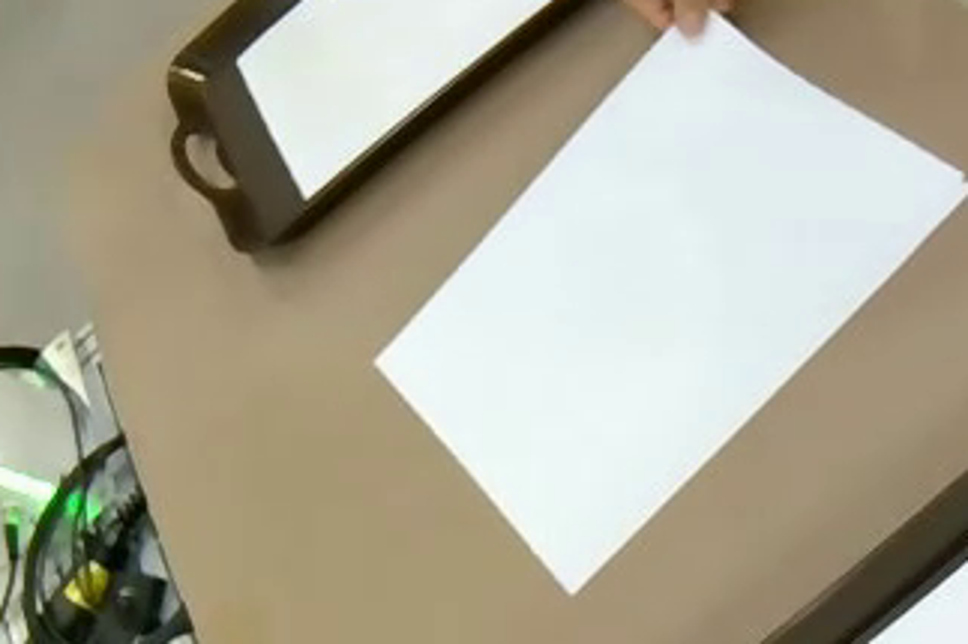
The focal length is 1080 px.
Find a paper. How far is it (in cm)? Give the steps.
Pixel: (723, 214)
Opposite edges: (470, 474), (832, 98)
Apparent size = √((832 − 470)² + (474 − 98)²) = 522 px
True size ≈ 29.4 cm
Distance = focal length × true size ÷ apparent size = 1080 × 29.4 ÷ 522 = 60.8 cm
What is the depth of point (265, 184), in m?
0.75
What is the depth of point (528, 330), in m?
0.61
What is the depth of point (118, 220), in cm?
83.0
